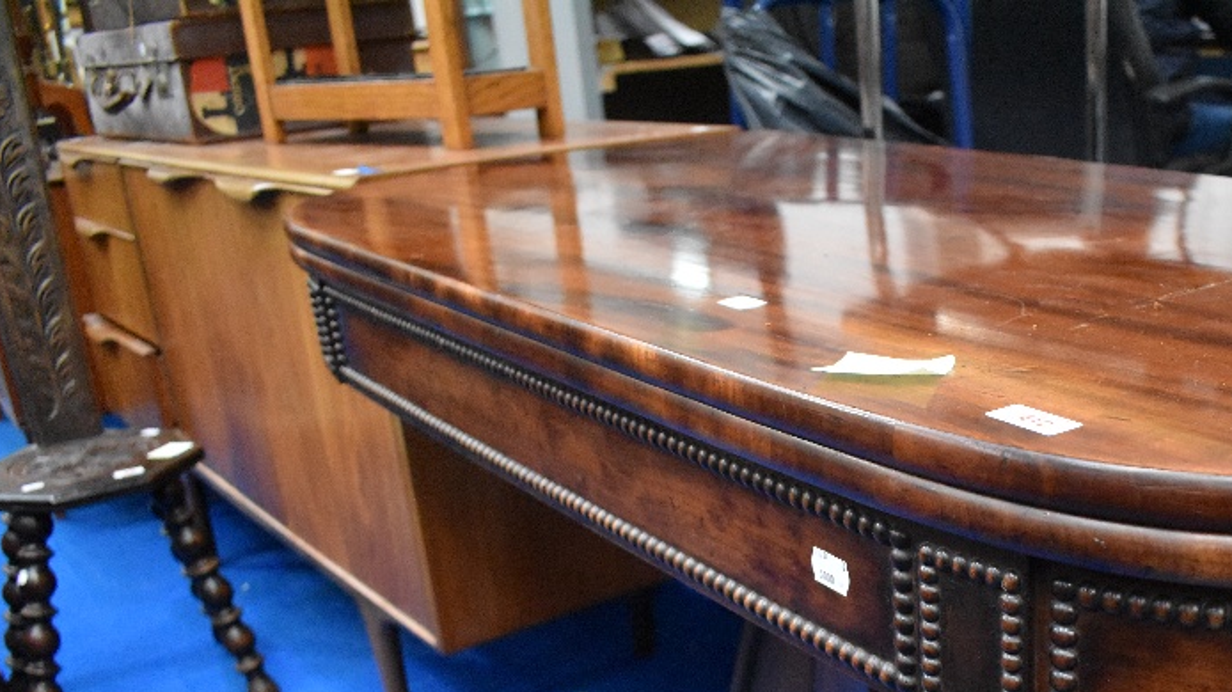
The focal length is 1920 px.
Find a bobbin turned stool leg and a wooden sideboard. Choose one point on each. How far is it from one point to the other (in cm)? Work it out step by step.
Bobbin turned stool leg: pixel (34, 632), depth ≈ 240.5 cm
Wooden sideboard: pixel (279, 400), depth ≈ 240.7 cm
Gap in the image plane ≈ 42.3 cm
Depth gap = 240.7 - 240.5 = 0.2 cm
Total distance = √(gap in the image plane² + depth gap²) = √(42.3² + 0.2²) = 42.3 cm
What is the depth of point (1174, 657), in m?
1.236
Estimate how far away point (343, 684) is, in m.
2.604
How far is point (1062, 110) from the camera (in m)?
3.215
